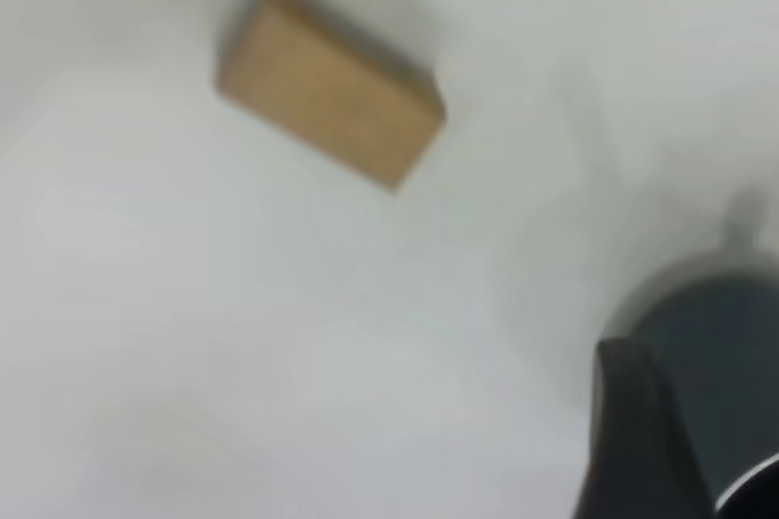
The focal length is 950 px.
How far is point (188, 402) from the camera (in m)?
0.339
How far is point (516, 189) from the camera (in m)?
0.318
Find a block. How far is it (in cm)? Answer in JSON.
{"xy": [312, 75], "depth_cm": 25.5}
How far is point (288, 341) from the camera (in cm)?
33.3
